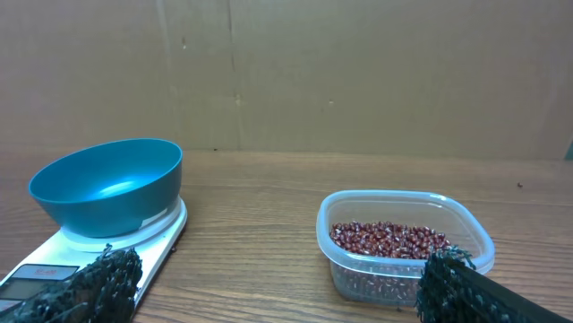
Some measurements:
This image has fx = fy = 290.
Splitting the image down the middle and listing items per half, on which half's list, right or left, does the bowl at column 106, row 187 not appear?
Right

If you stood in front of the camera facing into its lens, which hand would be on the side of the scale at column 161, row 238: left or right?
Right

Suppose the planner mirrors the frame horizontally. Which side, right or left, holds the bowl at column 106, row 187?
Right

